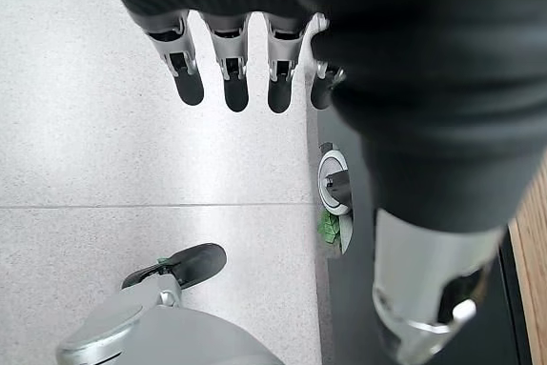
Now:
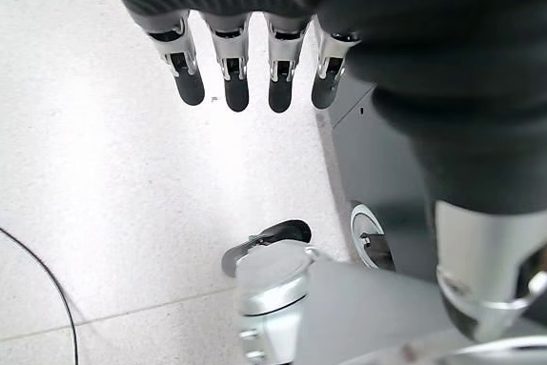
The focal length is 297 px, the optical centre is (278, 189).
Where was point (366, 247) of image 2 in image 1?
[328, 188]
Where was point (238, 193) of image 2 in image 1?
[221, 124]
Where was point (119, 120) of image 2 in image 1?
[119, 33]
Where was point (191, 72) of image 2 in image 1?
on the gripper
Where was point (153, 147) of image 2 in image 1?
[148, 64]
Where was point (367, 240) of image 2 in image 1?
[330, 180]
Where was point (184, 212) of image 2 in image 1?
[168, 128]
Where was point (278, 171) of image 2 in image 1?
[261, 112]
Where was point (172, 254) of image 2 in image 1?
[150, 163]
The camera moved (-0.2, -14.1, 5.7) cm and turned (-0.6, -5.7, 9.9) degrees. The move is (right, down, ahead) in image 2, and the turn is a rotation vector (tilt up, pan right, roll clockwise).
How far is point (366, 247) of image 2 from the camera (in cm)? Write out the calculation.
Same point in image 1: (328, 188)
Lens distortion: small
With the camera's turn undone = (328, 188) rotated by (0.6, 5.7, -9.9) degrees = (358, 173)
Parallax in y = 173 - 247 = -74 px
Pixels from centre = 173 - 189 = -16 px
Depth = (focal length * move down - pixels from centre * move ahead) / parallax = (297 * (-14.1) - (-16) * 5.7) / (-74) = (-4187.7 - (-91.2)) / (-74) = -4096.5 / (-74) = 55.4 cm
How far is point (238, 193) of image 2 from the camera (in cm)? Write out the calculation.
Same point in image 1: (221, 124)
Lens distortion: small
With the camera's turn undone = (221, 124) rotated by (0.6, 5.7, -9.9) degrees = (241, 130)
Parallax in y = 130 - 193 = -63 px
Pixels from centre = 130 - 189 = -59 px
Depth = (focal length * move down - pixels from centre * move ahead) / parallax = (297 * (-14.1) - (-59) * 5.7) / (-63) = (-4187.7 - (-336.3)) / (-63) = -3851.4 / (-63) = 61.1 cm
